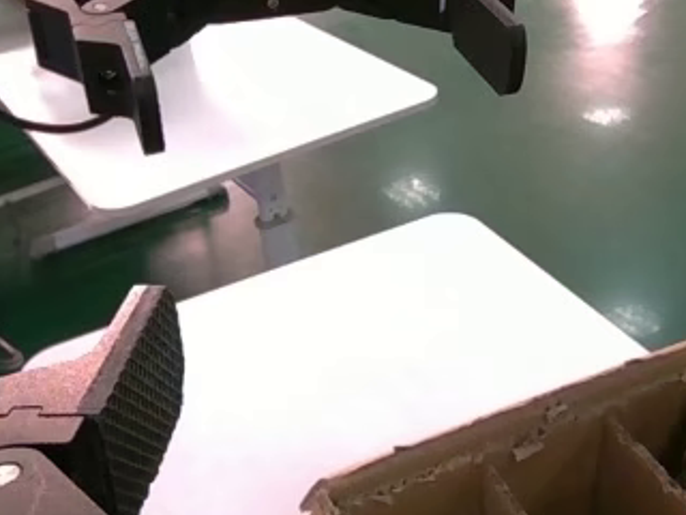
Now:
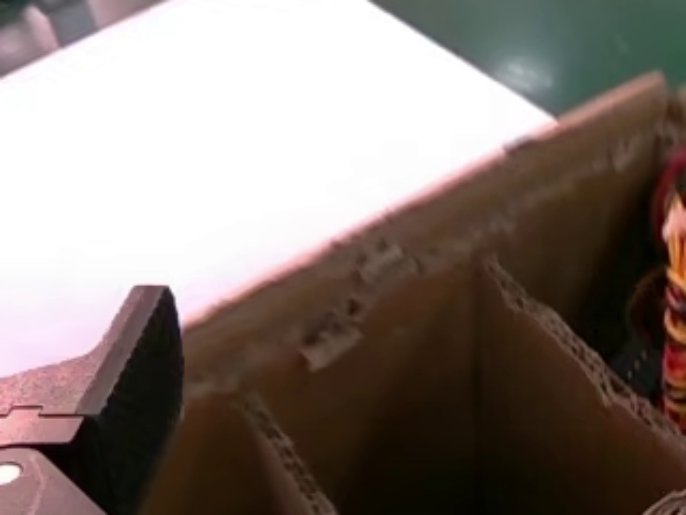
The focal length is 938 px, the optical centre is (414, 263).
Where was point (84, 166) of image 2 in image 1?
[307, 348]
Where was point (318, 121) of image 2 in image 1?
[479, 336]
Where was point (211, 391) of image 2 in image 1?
[466, 462]
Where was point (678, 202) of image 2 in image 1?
out of view
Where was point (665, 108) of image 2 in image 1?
out of view
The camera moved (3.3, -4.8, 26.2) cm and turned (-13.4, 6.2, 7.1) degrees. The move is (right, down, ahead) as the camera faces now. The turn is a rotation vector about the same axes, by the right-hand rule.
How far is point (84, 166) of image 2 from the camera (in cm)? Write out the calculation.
Match in image 1: (307, 348)
Lens distortion: small
Without the rotation = (307, 348) rotated by (13.4, -6.2, -7.1) degrees = (199, 147)
Parallax in x = 199 - 84 = 115 px
Pixels from centre = 199 - 414 = -215 px
Depth = (focal length · move right - pixels from centre · move ahead) / parallax = (938 · 3.3 - (-215) · 26.2) / 115 = (3095.4 - (-5633)) / 115 = 8728.4 / 115 = 75.9 cm
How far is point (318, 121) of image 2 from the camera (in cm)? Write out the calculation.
Match in image 1: (479, 336)
Lens distortion: small
Without the rotation = (479, 336) rotated by (13.4, -6.2, -7.1) degrees = (372, 113)
Parallax in x = 372 - 318 = 54 px
Pixels from centre = 372 - 414 = -42 px
Depth = (focal length · move right - pixels from centre · move ahead) / parallax = (938 · 3.3 - (-42) · 26.2) / 54 = (3095.4 - (-1100.4)) / 54 = 4195.8 / 54 = 77.7 cm
